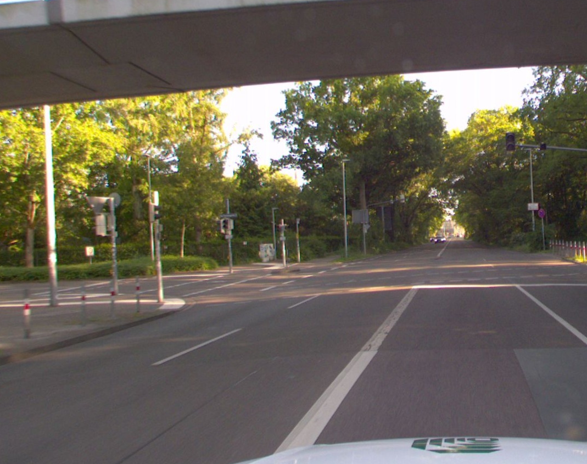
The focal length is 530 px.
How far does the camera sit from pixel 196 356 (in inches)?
333

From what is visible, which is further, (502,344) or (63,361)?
(63,361)

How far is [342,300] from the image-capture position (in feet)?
46.6

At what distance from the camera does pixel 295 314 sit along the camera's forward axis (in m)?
12.3

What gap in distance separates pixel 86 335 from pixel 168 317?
2.92 meters

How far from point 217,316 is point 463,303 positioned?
19.3 ft

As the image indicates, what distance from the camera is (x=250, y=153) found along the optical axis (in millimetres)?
55216

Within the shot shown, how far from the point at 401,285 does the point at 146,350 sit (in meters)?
9.40

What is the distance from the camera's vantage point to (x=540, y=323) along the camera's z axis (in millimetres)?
8214

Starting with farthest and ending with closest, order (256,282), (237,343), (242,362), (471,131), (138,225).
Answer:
(471,131) → (138,225) → (256,282) → (237,343) → (242,362)

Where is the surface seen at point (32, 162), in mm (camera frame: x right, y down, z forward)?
(-18624, -5189, 48125)

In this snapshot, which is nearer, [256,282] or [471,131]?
[256,282]

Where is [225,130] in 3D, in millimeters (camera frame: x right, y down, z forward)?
(-5059, -8594, 49279)

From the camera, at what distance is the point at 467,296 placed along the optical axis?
12576 millimetres

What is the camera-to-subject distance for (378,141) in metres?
55.2

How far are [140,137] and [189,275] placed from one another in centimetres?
2393

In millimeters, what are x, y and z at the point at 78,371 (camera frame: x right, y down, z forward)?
(-2756, 1903, 8495)

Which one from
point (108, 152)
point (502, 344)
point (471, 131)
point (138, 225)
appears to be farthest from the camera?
point (471, 131)

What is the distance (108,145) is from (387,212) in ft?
122

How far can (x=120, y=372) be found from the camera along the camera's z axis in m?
8.07

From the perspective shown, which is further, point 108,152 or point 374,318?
point 108,152

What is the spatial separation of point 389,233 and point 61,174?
43.5 metres

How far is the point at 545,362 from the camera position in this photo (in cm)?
571
